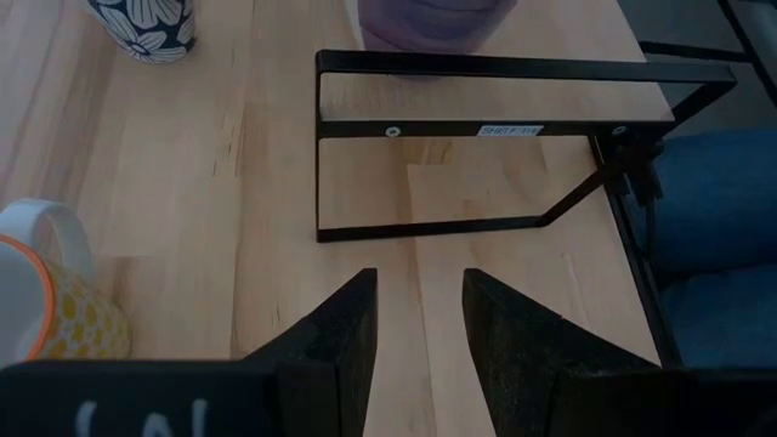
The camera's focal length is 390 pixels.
Input: Suppose a depth-based mist overlay is applied to the picture. Which of the blue floral mug at column 149, row 24 or the yellow-patterned mug at column 63, row 322 would be hidden more by the mist?
Output: the blue floral mug
Input: A crop window starts centred on the image; to bring it closer to the yellow-patterned mug at column 63, row 322, should it slide right or left?
Output: left
Input: After turning this image 90 degrees to the right, is the blue floral mug at column 149, row 24 in the bottom or top half?
Output: top
